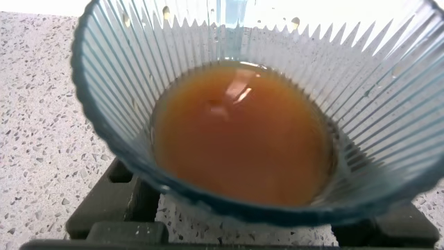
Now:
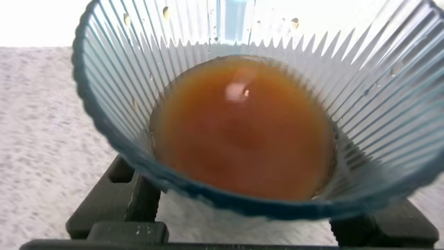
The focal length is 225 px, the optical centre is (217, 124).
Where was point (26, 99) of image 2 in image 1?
[24, 67]
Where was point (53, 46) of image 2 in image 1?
[60, 16]
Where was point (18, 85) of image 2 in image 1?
[16, 52]
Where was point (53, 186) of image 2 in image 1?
[47, 167]
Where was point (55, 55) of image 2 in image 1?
[63, 24]
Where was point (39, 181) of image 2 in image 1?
[31, 160]
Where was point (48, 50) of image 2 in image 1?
[54, 18]
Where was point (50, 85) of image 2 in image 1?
[54, 54]
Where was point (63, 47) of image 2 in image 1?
[72, 17]
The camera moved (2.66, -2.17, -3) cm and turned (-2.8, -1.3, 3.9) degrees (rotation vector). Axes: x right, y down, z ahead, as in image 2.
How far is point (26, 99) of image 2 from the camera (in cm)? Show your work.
Same point in image 1: (24, 67)
Lens distortion: small
Corrected for the turn = (24, 67) rotated by (2.8, 1.3, -3.9) degrees = (27, 69)
Parallax in y = 69 − 99 = -30 px
Pixels from centre = 69 − 124 = -55 px
Depth = (focal length × move down − pixels from centre × move ahead) / parallax = (225 × (-2.17) − (-55) × (-3)) / (-30) = (-488.25 − 165) / (-30) = -653.25 / (-30) = 21.8 cm
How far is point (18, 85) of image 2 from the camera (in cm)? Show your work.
Same point in image 1: (16, 52)
Lens distortion: small
Corrected for the turn = (16, 52) rotated by (2.8, 1.3, -3.9) degrees = (17, 55)
Parallax in y = 55 − 85 = -30 px
Pixels from centre = 55 − 124 = -69 px
Depth = (focal length × move down − pixels from centre × move ahead) / parallax = (225 × (-2.17) − (-69) × (-3)) / (-30) = (-488.25 − 207) / (-30) = -695.25 / (-30) = 23.2 cm
